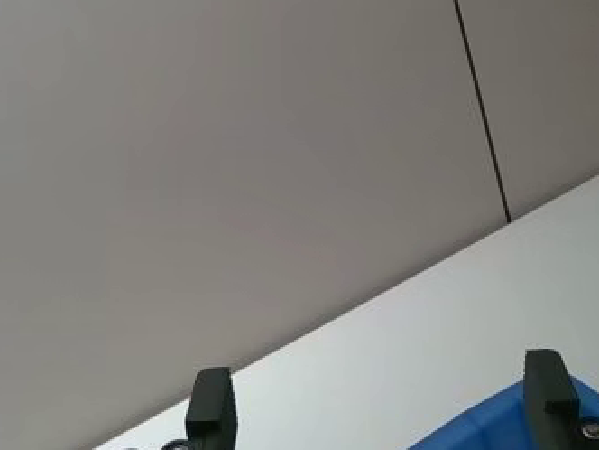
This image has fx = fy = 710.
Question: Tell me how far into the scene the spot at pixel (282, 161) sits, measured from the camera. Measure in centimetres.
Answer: 55.9 cm

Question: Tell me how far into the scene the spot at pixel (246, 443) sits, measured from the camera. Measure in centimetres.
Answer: 49.1 cm

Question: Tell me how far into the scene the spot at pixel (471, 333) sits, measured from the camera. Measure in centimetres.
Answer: 52.4 cm

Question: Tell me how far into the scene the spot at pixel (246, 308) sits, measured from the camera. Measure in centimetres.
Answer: 57.5 cm

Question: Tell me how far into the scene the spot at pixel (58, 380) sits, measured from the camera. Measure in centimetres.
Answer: 52.4 cm

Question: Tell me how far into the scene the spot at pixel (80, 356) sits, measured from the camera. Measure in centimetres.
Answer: 52.7 cm

